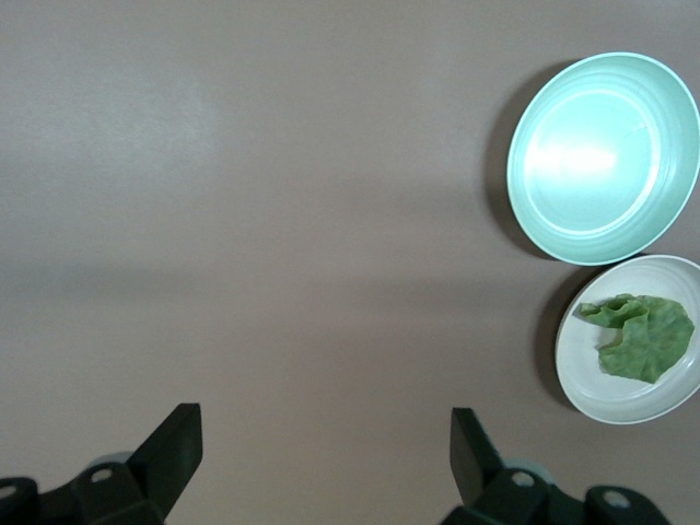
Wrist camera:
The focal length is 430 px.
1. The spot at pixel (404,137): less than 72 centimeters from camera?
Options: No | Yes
Yes
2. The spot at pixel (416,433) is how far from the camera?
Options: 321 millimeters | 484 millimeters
484 millimeters
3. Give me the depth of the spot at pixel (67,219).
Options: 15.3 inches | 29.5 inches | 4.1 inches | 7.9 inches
15.3 inches
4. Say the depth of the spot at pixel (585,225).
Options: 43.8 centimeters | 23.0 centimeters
43.8 centimeters
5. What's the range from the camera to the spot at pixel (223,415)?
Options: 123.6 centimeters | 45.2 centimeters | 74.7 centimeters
45.2 centimeters
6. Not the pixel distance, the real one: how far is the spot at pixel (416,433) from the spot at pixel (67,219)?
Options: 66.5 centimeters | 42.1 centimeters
42.1 centimeters
